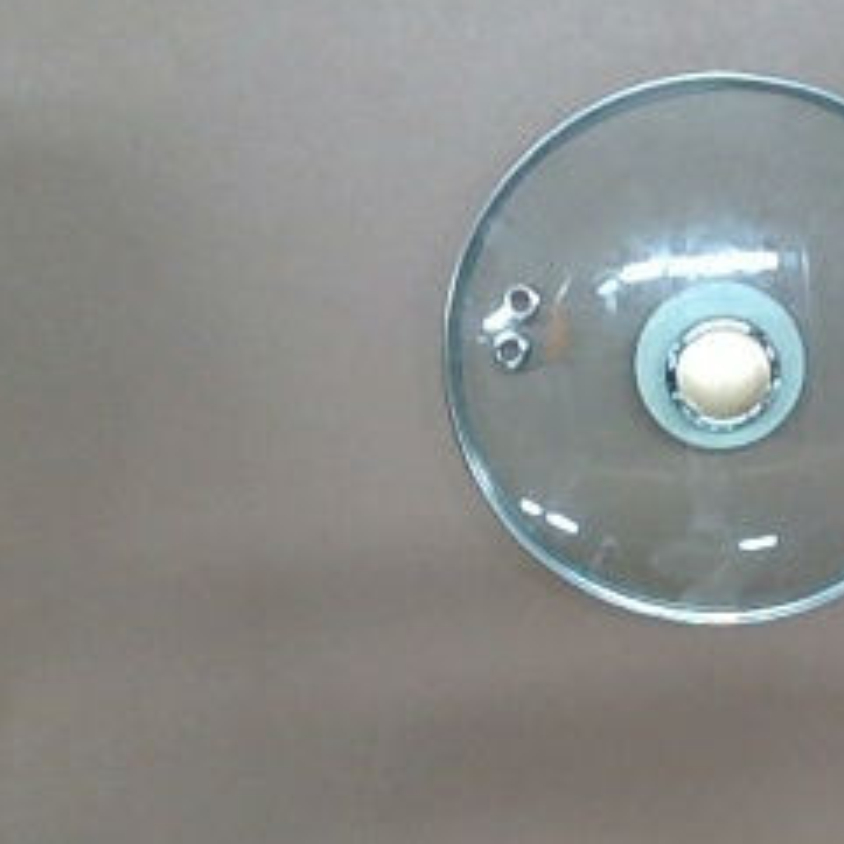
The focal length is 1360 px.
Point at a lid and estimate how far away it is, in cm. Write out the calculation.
Pixel: (719, 348)
Opposite edges: (719, 75), (719, 621)
Size in pixels = 621 - 75 = 546 px
Physical size ≈ 23.8 cm
Distance = focal length × physical size / size in pixels = 1360 × 23.8 / 546 = 59.3 cm
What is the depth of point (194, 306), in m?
0.591
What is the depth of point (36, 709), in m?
0.624
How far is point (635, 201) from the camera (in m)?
0.583
